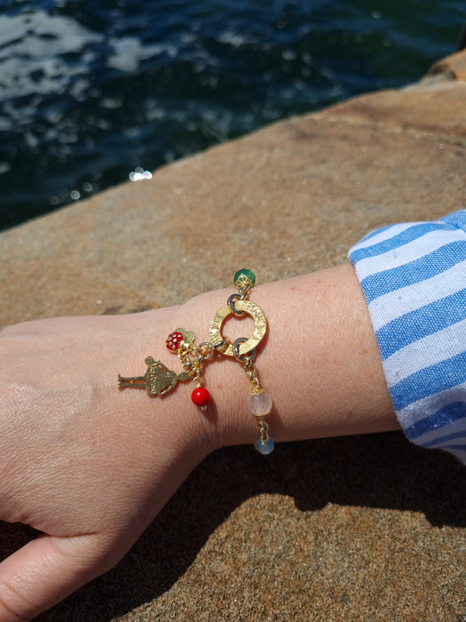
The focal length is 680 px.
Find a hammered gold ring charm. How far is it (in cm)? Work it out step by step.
Position in the image: (255, 334)
Edges: (210, 340), (264, 315)
Size in the image = sqrt((264 - 210)^2 + (340 - 315)^2) = 60 px
Real size ≈ 2.1 cm
Distance from the camera = focal length * real size / size in the image = 680 * 2.1 / 60 = 23.8 cm
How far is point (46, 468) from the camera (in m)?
0.224
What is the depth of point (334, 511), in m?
0.250
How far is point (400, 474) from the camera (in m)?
0.254
